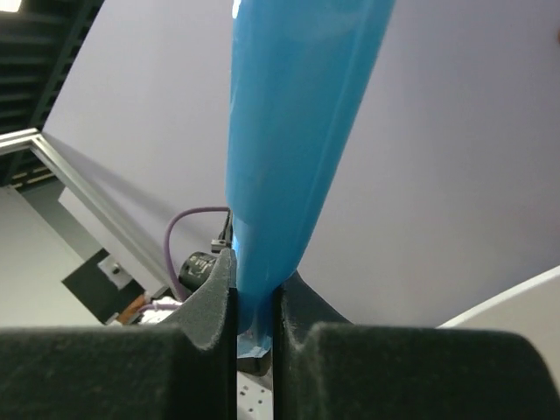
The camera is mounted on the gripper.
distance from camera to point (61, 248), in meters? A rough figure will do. about 2.77 m
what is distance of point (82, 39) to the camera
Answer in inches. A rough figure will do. about 96 in
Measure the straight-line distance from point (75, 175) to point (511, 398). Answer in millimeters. about 1008 mm
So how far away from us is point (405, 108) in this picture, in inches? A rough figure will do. about 24 in
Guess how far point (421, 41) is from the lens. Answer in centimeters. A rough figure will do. about 57 cm
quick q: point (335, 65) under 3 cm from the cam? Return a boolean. false
